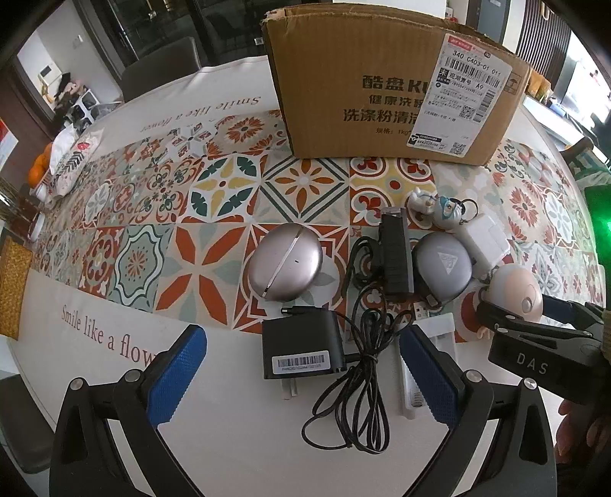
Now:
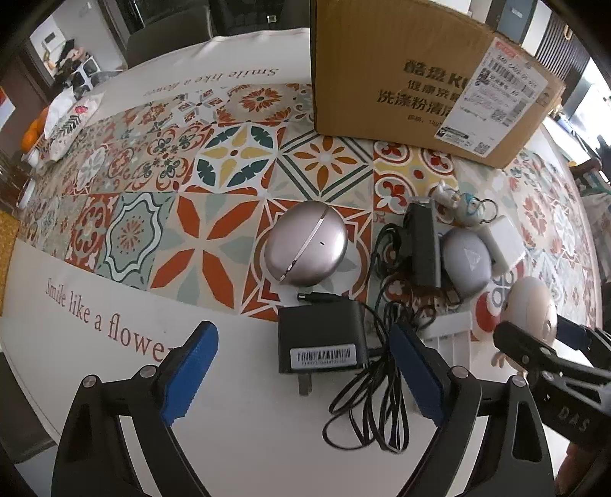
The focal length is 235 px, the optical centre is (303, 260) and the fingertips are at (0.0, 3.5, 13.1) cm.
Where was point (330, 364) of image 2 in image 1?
[306, 370]
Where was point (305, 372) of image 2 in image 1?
[287, 378]
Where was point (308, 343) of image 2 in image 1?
[287, 351]
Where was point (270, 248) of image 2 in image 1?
[253, 269]
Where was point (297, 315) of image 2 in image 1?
[276, 326]
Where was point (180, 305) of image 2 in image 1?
[181, 324]
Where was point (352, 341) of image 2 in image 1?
[325, 348]
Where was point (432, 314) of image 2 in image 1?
[410, 319]
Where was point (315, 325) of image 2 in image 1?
[292, 335]
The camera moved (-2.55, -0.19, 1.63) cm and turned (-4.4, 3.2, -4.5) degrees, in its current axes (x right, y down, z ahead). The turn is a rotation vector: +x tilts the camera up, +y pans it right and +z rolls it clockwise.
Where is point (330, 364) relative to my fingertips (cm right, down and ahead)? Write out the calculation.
Same point in image 1: (306, 370)
Lens distortion: small
Corrected for the turn = (306, 370) rotated by (4.4, -3.2, 4.5) degrees = (285, 348)
Disparity in x = 285 - 330 = -45 px
Pixels from centre = 285 - 303 = -18 px
Depth = (focal length · move right - pixels from centre · move ahead) / disparity = (235 · (-2.55) - (-18) · 1.63) / (-45) = (-599.25 - (-29.34)) / (-45) = -569.91 / (-45) = 12.7 cm
Right of the camera ≈ 1.6 cm
Down from the camera ≈ 6.1 cm
From the fingertips = (right, down, depth) - fingertips = (1.6, 6.1, 12.7) - (0.0, 3.5, 13.1) = (1.6, 2.6, -0.4) cm
Would the fingertips close on that exact spot? no
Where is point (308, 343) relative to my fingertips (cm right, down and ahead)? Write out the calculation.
Same point in image 1: (287, 351)
Lens distortion: small
Corrected for the turn = (287, 351) rotated by (4.4, -3.2, 4.5) degrees = (268, 329)
Disparity in x = 268 - 308 = -40 px
Pixels from centre = 268 - 303 = -35 px
Depth = (focal length · move right - pixels from centre · move ahead) / disparity = (235 · (-2.55) - (-35) · 1.63) / (-40) = (-599.25 - (-57.05)) / (-40) = -542.2 / (-40) = 13.6 cm
Right of the camera ≈ 0.3 cm
Down from the camera ≈ 5.0 cm
From the fingertips = (right, down, depth) - fingertips = (0.3, 5.0, 13.6) - (0.0, 3.5, 13.1) = (0.3, 1.5, 0.5) cm
Would the fingertips close on that exact spot? maybe
